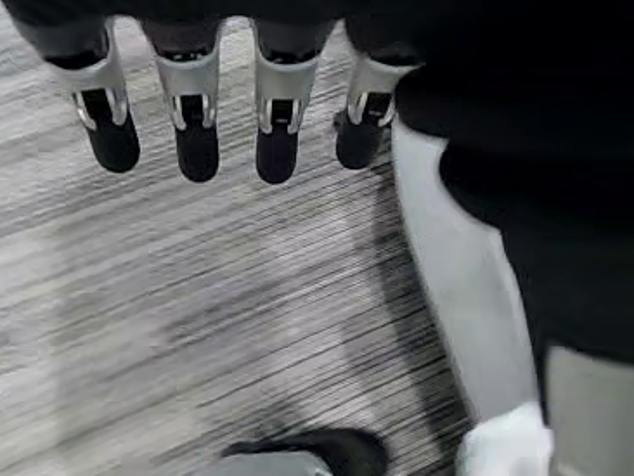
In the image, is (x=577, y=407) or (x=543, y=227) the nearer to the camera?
(x=543, y=227)

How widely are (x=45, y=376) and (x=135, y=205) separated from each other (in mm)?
201

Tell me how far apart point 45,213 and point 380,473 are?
0.440 metres

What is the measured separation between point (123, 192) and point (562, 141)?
574 mm

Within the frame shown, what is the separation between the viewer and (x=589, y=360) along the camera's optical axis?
10.2 centimetres

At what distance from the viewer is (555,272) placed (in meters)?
0.068

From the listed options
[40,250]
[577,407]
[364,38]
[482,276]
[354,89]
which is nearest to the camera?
[364,38]

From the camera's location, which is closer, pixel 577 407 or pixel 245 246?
pixel 577 407

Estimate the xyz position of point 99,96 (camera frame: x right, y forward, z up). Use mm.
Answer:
(-62, 154, 40)

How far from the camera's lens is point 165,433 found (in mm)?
524

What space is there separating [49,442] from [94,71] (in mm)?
489

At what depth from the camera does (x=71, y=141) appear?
1.915ft

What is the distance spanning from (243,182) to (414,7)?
565 millimetres

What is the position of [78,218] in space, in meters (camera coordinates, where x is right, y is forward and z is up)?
(-0.253, 0.563, 0.020)

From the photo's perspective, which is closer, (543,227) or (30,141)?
(543,227)

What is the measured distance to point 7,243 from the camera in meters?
0.543

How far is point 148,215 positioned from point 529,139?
559 millimetres

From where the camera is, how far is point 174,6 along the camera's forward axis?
0.066 meters

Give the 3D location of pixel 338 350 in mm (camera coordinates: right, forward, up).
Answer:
(23, 580, -122)

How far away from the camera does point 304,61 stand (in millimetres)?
147

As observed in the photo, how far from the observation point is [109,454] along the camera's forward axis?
0.509 metres

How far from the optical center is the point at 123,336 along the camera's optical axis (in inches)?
21.29

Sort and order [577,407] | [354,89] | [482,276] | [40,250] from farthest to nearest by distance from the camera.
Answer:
[40,250], [482,276], [354,89], [577,407]
